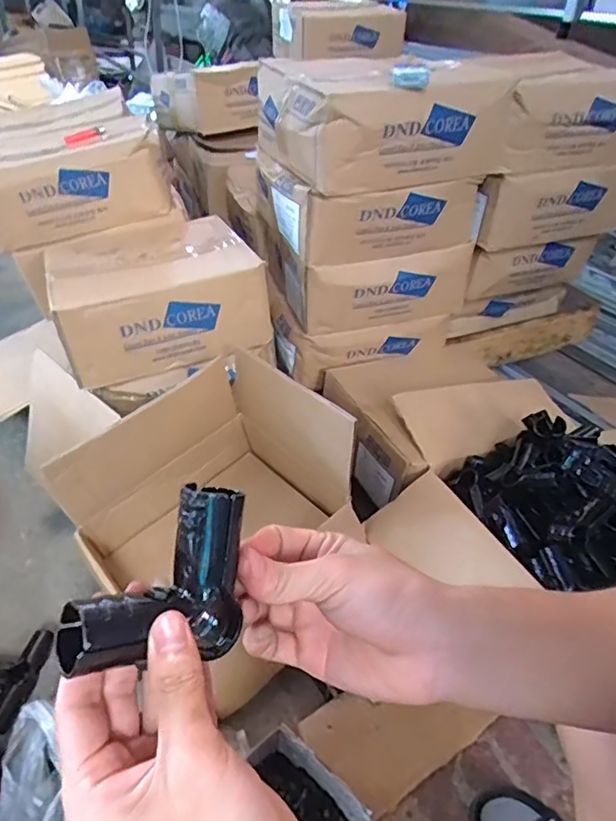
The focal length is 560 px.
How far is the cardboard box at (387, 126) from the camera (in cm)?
91.7
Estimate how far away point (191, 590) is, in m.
0.254
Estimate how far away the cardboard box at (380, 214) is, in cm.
97.7
